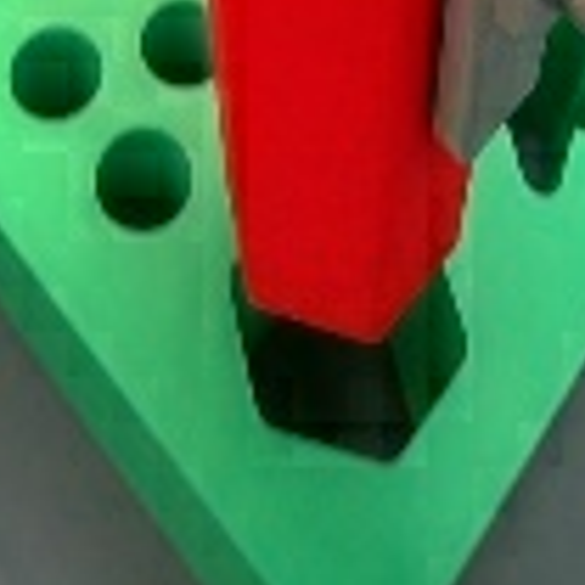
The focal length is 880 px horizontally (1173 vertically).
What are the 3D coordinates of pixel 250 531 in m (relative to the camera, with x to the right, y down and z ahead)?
(-0.008, 0.034, 0.176)

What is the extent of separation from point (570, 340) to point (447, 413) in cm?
3.3

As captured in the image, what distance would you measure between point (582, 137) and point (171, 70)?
0.108m

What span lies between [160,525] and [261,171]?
0.305 ft

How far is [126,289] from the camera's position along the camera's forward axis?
19.1cm

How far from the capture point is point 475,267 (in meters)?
0.201

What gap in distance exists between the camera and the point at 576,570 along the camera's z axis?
0.753 feet

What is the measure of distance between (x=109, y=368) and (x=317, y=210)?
58 mm

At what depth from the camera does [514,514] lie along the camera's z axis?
23.3cm

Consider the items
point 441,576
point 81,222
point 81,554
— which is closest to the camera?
point 441,576

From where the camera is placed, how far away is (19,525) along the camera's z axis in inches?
8.74

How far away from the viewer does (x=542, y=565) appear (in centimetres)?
23.0

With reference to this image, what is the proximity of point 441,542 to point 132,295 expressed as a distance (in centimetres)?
7.5

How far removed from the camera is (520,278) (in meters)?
0.201

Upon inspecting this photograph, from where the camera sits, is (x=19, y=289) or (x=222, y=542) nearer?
(x=222, y=542)

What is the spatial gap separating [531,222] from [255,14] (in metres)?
0.103

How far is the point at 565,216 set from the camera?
0.209 metres

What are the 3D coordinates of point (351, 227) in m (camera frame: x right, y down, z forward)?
(0.010, -0.009, 0.152)

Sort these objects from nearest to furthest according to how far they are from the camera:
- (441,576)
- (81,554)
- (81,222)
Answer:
(441,576)
(81,222)
(81,554)

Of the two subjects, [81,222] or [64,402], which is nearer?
[81,222]

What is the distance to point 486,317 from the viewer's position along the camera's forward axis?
197 mm

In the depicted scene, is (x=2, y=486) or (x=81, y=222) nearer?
(x=81, y=222)

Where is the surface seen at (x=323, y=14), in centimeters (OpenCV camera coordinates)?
(0.5, -3.0, 12.4)
